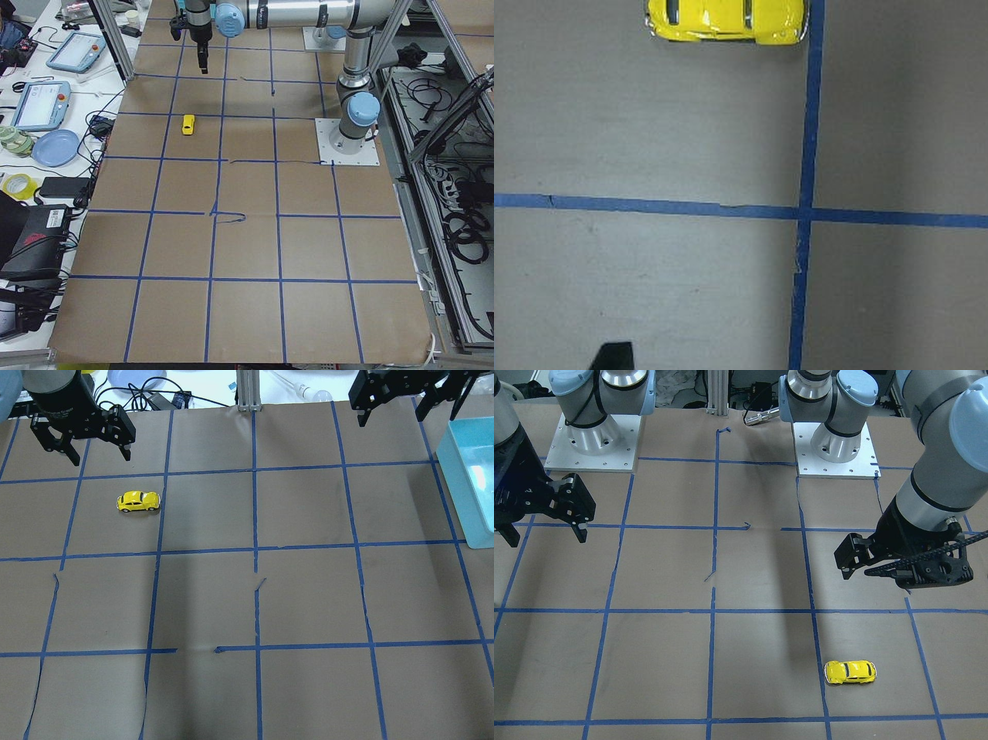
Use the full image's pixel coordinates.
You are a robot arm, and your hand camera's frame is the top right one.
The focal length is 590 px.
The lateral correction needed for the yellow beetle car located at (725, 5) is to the left.
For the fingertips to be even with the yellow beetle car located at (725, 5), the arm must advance 23.9 centimetres.
